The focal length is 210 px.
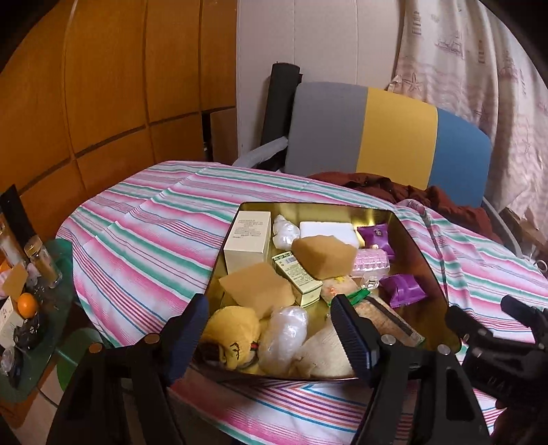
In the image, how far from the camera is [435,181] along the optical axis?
0.755 metres

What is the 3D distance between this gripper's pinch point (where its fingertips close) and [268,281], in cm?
10.3

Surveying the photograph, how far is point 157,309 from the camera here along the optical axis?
0.238 m

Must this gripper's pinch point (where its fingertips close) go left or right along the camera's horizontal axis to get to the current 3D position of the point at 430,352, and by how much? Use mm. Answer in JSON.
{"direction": "right", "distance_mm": 67}

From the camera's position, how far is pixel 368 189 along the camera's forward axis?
673mm

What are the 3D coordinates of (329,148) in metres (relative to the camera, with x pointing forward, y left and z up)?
(0.945, -0.297, 0.451)

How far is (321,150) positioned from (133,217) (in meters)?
0.891

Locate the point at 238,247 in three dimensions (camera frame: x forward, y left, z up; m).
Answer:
(0.257, 0.038, -0.010)

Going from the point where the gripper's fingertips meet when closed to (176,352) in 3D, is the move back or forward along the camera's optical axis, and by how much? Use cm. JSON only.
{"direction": "back", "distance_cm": 6.3}

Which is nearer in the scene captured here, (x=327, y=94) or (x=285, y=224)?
(x=285, y=224)

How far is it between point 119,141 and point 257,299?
2.792 feet

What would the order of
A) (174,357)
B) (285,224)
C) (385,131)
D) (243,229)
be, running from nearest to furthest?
1. (174,357)
2. (243,229)
3. (285,224)
4. (385,131)

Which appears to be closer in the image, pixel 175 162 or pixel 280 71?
pixel 175 162

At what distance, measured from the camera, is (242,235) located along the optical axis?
27.6 centimetres

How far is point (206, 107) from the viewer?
102.4 centimetres

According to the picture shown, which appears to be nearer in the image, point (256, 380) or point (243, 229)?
point (256, 380)

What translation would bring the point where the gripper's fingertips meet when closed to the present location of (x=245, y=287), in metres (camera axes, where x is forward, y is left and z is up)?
(0.097, 0.026, -0.019)

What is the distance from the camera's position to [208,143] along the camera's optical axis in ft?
3.797

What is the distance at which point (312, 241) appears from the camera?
25.8 cm

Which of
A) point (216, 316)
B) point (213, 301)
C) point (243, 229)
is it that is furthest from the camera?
point (243, 229)

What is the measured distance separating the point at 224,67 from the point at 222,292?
1405 mm

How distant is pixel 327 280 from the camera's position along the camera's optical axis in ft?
0.814

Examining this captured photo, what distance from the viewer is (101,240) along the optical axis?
0.342 meters

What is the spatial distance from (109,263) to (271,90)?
120.0cm

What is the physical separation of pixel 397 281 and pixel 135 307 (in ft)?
1.146

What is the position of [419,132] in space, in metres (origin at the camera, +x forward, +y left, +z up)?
(0.708, -0.706, 0.504)

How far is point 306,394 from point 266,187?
1.470 feet
